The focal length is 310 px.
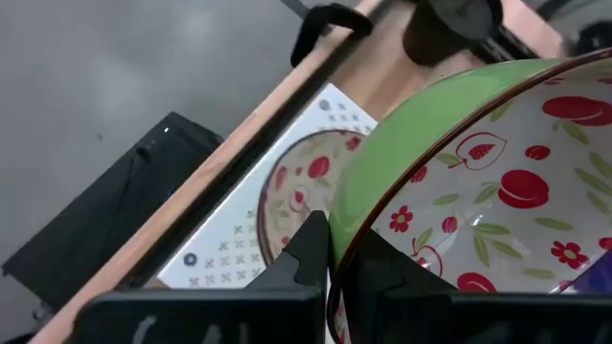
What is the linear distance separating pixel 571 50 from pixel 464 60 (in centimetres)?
26.8

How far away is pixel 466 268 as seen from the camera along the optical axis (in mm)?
145

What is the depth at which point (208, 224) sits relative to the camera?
0.824 feet

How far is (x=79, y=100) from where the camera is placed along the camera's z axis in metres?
1.046

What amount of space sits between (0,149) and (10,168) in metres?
0.070

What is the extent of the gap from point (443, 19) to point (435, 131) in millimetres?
430

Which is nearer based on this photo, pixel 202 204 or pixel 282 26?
pixel 202 204

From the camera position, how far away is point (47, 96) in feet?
3.366

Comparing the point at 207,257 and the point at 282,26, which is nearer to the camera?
the point at 207,257

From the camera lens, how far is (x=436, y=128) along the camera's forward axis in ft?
0.249

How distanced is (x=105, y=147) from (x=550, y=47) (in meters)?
1.252

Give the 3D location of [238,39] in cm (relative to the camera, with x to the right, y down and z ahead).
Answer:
(-27.9, -54.2, 123.1)

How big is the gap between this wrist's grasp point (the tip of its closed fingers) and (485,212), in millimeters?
81

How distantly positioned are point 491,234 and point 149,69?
1.255 meters

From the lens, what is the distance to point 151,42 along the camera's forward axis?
1147mm

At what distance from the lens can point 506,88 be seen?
7.1 centimetres

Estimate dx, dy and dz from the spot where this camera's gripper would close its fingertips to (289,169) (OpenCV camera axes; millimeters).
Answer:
(-23, -23, 95)

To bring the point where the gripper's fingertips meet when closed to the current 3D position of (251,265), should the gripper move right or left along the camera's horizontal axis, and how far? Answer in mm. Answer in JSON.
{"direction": "left", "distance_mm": 56}

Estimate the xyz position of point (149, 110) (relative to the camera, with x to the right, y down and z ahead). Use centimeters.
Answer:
(-56.2, -23.0, 108.9)

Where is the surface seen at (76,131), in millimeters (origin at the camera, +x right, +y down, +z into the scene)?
(-775, -147, 1022)

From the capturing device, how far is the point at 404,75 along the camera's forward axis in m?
0.506

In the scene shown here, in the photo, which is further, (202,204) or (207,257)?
(202,204)

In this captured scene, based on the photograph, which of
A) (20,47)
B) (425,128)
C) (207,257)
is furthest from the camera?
(20,47)

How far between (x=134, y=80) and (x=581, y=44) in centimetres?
127.3

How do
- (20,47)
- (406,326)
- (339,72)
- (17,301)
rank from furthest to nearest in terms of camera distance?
(20,47) → (17,301) → (339,72) → (406,326)

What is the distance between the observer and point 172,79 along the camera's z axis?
1.132m

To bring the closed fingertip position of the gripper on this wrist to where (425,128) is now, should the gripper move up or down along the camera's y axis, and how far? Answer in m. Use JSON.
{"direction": "up", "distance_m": 0.031}
